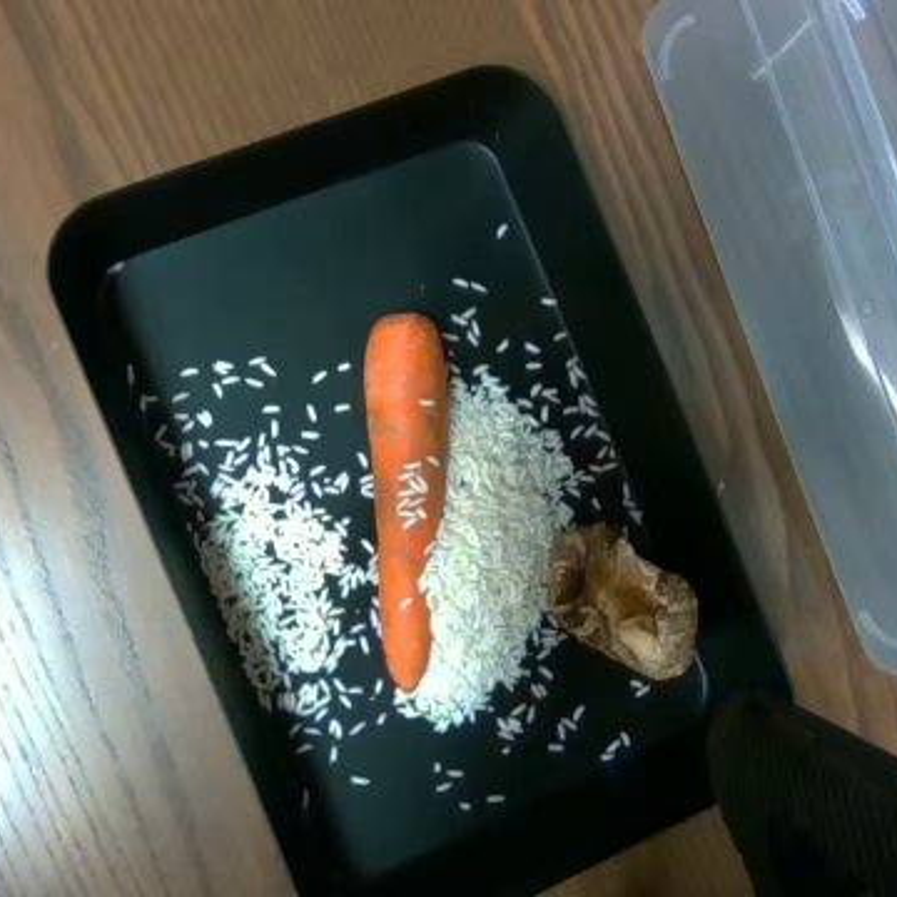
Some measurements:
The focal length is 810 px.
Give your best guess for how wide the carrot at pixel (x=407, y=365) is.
0.9 in
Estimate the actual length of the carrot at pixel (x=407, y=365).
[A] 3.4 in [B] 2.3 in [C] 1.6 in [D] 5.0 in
[D]
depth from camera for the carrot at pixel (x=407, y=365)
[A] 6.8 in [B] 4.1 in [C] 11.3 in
[C]
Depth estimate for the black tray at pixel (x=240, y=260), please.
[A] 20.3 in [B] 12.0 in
[B]
